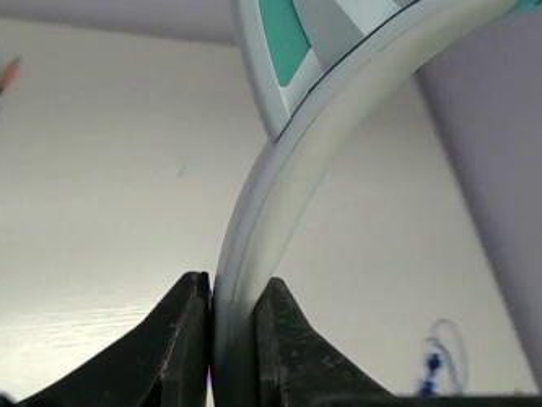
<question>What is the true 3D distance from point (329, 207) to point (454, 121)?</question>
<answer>roughly 0.302 meters</answer>
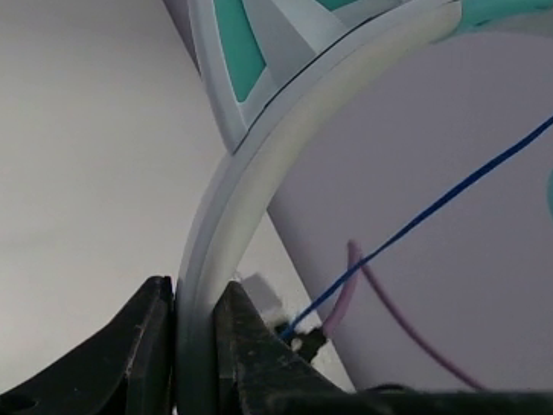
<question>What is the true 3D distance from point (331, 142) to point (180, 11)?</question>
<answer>roughly 0.336 meters</answer>
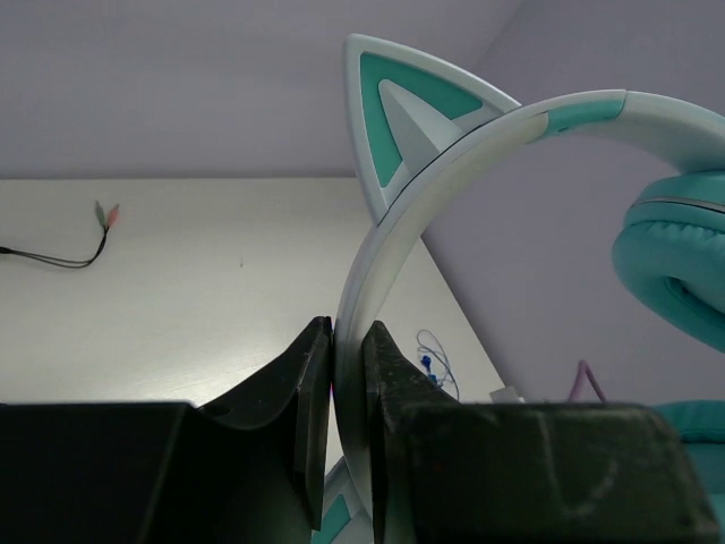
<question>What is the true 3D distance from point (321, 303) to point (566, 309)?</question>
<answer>roughly 0.452 meters</answer>
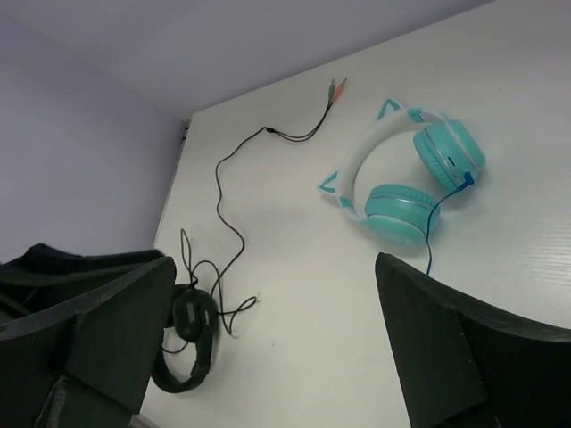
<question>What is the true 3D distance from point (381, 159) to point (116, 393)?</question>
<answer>roughly 0.464 meters</answer>
